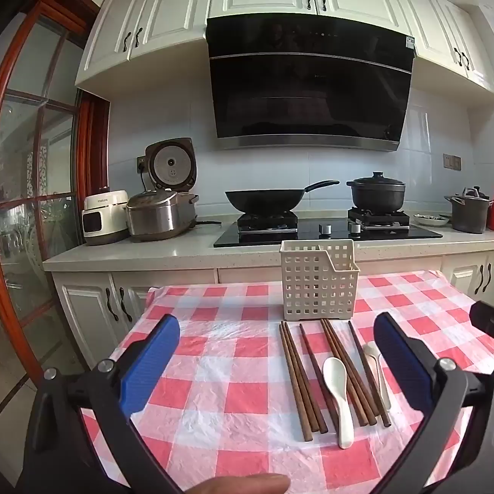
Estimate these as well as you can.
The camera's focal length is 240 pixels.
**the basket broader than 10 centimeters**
Yep

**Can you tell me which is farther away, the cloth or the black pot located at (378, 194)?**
The black pot

